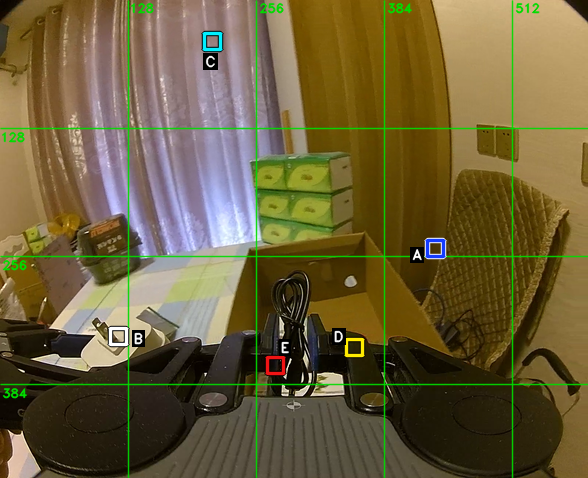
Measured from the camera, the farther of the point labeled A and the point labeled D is the point labeled A.
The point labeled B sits 16.4 centimeters from the camera.
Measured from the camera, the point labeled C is 118.6 centimeters away.
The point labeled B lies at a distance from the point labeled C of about 168.2 centimeters.
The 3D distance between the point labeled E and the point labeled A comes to 100.4 centimeters.
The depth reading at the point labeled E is 9.3 centimeters.
